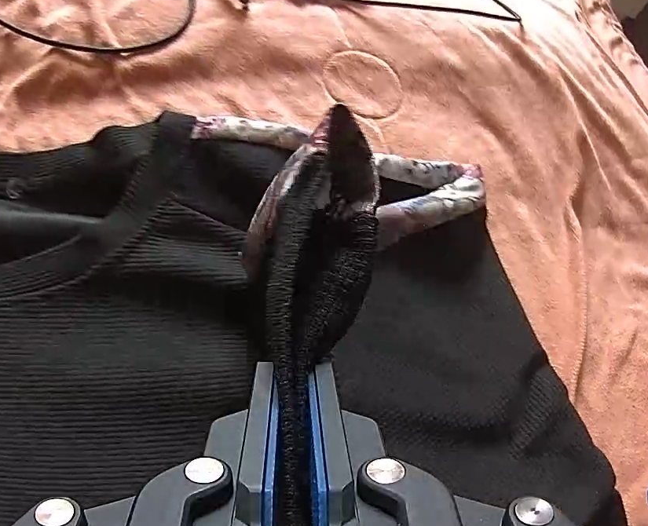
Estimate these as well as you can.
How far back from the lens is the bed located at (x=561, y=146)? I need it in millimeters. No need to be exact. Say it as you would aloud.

three hundred twenty-three millimetres

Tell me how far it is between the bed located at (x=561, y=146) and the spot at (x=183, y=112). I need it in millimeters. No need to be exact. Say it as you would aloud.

two hundred sixty-six millimetres

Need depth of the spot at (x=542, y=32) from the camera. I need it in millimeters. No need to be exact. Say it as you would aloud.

three hundred sixty-two millimetres

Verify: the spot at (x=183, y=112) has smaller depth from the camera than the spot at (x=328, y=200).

no

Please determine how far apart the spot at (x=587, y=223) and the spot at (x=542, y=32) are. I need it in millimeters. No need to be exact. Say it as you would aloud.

one hundred eighty millimetres

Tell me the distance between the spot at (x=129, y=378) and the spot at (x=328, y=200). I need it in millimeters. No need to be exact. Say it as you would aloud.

one hundred twenty millimetres

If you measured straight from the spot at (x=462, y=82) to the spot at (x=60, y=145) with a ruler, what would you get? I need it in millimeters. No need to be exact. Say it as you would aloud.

two hundred seventy-one millimetres

